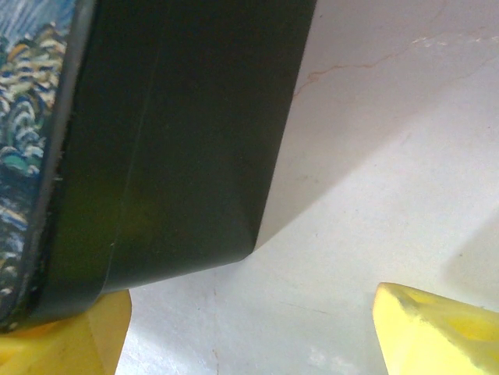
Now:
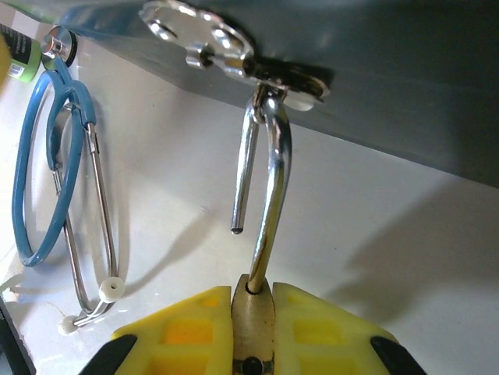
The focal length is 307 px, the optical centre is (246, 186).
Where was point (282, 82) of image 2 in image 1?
moved
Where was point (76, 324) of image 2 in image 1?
out of view
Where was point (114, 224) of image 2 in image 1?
out of view
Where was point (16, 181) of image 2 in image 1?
out of view
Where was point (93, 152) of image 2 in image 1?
out of view
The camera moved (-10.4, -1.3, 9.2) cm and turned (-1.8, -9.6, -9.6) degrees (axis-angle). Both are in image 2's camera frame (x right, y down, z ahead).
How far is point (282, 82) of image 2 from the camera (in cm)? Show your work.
Same point in image 1: it moved, so can't triangulate
Estimated depth ≈ 6.5 cm
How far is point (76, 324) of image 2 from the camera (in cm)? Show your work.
Same point in image 1: out of view, so can't triangulate
Estimated depth ≈ 19.5 cm
